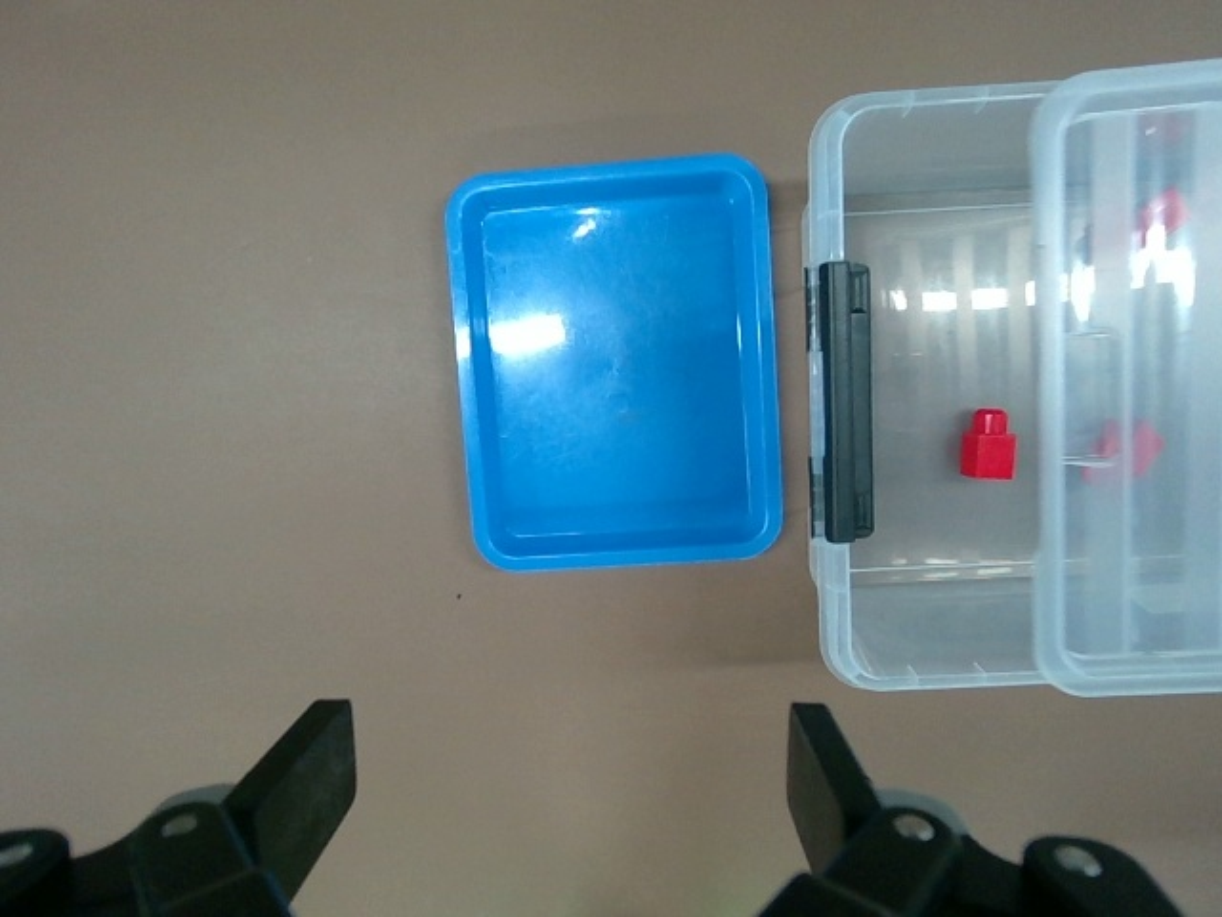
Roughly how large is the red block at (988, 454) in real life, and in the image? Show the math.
Physical size ≈ 5.9 cm
Opposite edges: (988, 409), (988, 480)
Size in pixels = 480 - 409 = 71 px
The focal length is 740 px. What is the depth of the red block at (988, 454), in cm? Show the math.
Depth = focal length · physical size / size in pixels = 740 · 5.9 / 71 = 61.5 cm
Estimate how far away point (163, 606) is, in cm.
68.3
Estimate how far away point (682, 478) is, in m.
0.65
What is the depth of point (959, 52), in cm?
60.4
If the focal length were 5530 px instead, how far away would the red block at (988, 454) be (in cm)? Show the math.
Depth = focal length · physical size / size in pixels = 5530 · 5.9 / 71 = 459.5 cm
